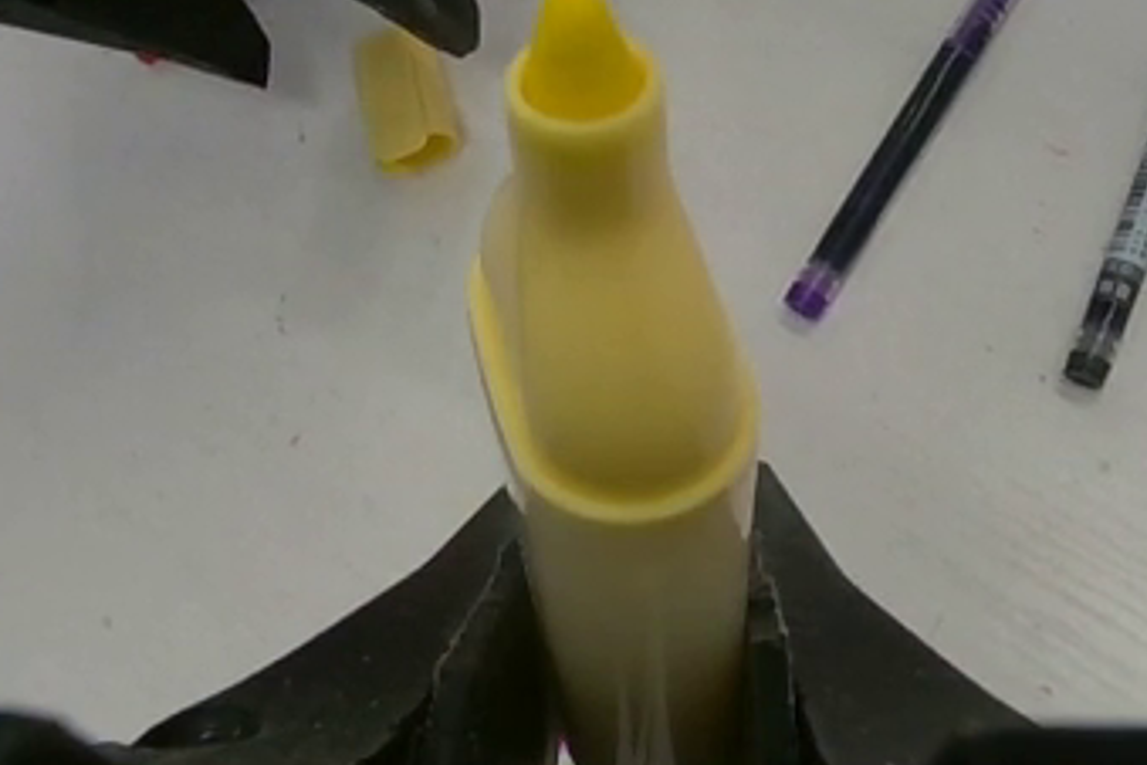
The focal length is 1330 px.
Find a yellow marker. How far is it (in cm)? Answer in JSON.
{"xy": [614, 370], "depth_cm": 7.3}
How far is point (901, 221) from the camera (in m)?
0.320
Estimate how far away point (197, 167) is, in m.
0.379
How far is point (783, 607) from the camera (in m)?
0.100
